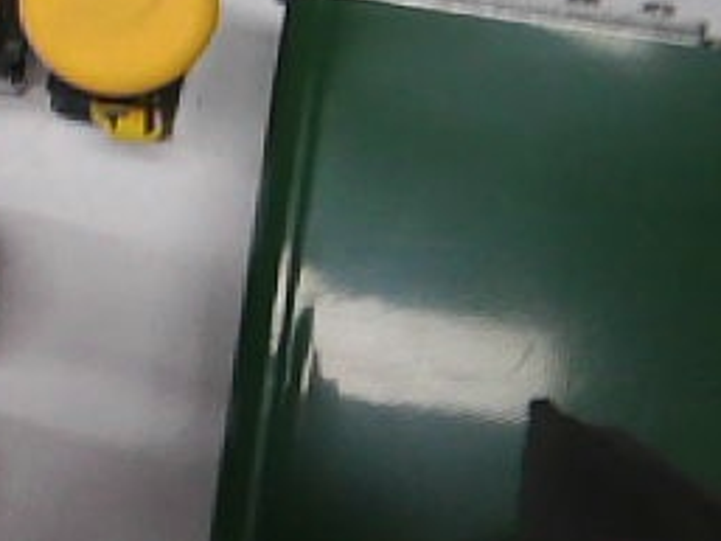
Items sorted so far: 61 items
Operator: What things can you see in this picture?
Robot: I can see a glossy dark green item, a rounded yellow object with black parts, a dark pointed shape and a pale surface.
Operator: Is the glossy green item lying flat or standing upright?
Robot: It is lying flat on the pale surface.
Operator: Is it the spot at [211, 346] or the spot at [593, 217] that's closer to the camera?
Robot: The spot at [593, 217].
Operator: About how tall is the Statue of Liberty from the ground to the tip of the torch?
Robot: It is about 93 metres tall, including its pedestal.
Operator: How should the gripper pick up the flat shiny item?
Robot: Grip it gently by an edge.
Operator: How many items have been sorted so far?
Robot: So far, 61 items have been sorted.
